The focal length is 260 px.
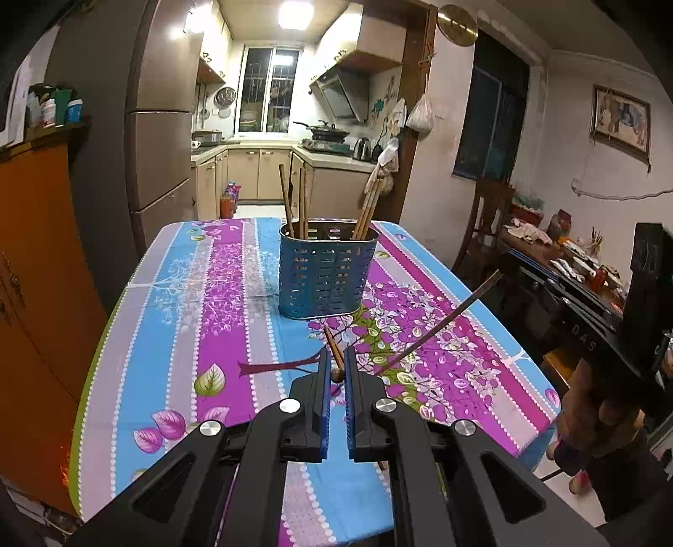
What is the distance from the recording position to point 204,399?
27.4 cm

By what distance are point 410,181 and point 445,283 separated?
120.6cm

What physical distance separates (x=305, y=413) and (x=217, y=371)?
11.26 inches

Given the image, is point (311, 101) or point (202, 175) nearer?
point (202, 175)

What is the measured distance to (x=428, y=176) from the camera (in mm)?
1574

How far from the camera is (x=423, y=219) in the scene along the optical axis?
1768mm

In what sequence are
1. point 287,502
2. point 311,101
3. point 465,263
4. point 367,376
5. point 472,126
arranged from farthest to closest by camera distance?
1. point 311,101
2. point 465,263
3. point 472,126
4. point 287,502
5. point 367,376

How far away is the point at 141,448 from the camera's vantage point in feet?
0.63

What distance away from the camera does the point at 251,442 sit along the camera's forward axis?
0.06 meters

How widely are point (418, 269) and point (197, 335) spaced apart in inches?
20.53

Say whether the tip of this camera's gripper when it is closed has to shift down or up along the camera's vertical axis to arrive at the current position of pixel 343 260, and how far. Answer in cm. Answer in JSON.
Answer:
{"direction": "up", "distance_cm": 7.4}

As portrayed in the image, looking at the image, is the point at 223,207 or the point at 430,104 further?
the point at 223,207

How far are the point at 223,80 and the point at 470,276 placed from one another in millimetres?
3465

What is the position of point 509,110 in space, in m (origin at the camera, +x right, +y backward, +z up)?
(1.493, -1.452, 1.521)

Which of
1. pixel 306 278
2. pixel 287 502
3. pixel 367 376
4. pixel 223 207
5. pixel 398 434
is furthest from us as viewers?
pixel 223 207

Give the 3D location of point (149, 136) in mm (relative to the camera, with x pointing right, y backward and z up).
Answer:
(-648, -611, 523)

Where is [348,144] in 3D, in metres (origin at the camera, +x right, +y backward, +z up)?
(0.121, -2.179, 1.340)

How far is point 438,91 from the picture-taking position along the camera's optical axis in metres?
1.22

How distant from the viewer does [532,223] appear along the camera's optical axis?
167.3cm

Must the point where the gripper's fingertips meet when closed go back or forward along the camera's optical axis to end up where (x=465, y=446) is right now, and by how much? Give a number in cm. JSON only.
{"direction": "back", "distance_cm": 7.3}

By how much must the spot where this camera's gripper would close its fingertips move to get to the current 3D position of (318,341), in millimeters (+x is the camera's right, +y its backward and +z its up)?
(-26, -262, -49)

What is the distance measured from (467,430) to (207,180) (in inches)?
86.95

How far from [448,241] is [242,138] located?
285.2 cm

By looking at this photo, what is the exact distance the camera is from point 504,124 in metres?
1.53

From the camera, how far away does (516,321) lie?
142.9 cm

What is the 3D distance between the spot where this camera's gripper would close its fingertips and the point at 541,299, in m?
0.14

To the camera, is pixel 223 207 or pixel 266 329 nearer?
pixel 266 329
